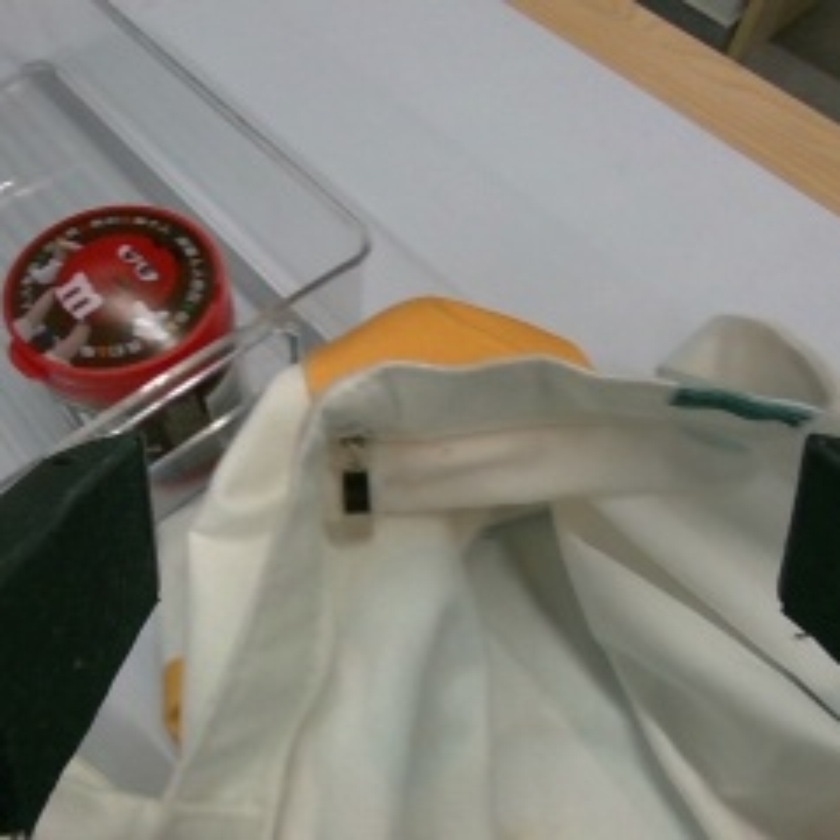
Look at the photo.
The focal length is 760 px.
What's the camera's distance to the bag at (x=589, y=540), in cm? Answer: 23.7 cm from the camera.
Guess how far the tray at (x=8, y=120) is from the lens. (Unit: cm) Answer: Estimated at 36.6 cm.
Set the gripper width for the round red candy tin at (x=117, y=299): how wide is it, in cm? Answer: 6.7 cm
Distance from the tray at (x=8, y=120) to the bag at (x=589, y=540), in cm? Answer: That's roughly 33.4 cm.
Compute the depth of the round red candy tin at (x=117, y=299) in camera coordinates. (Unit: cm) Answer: It's 21.8 cm away.
